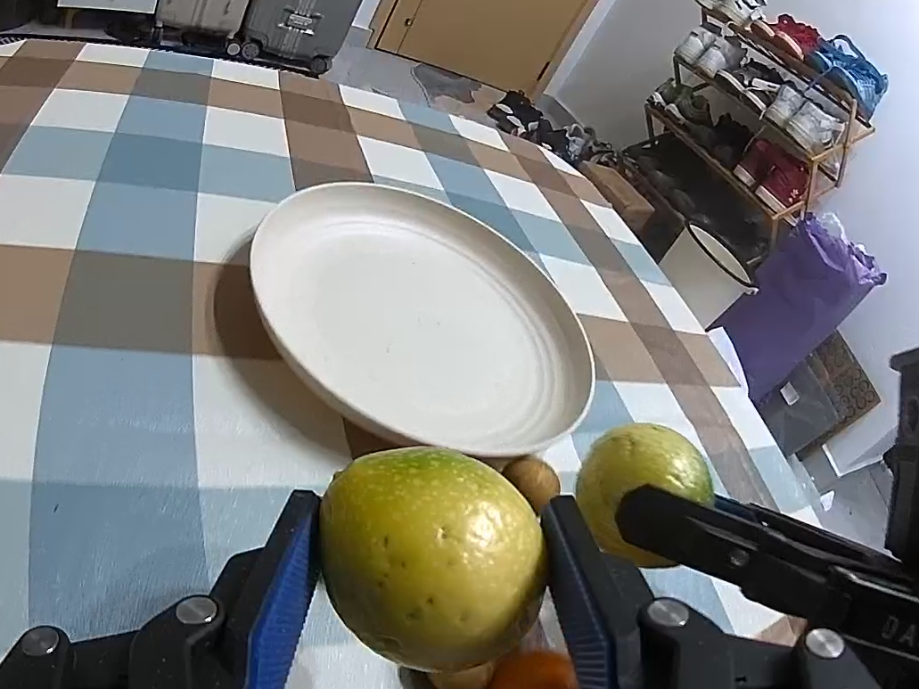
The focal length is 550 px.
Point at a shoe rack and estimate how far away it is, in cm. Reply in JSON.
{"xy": [826, 165], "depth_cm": 121.3}
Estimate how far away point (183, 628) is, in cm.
7.1
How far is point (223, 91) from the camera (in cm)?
39.8
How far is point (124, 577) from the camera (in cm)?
15.3
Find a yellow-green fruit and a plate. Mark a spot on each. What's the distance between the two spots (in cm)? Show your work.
Yellow-green fruit: pixel (430, 547), depth ≈ 9.6 cm
Plate: pixel (410, 315), depth ≈ 30.2 cm
Gap in the image plane ≈ 6.1 cm
Depth gap = 30.2 − 9.6 = 20.6 cm
Total distance = √(gap in the image plane² + depth gap²) = √(6.1² + 20.6²) = 21.5 cm
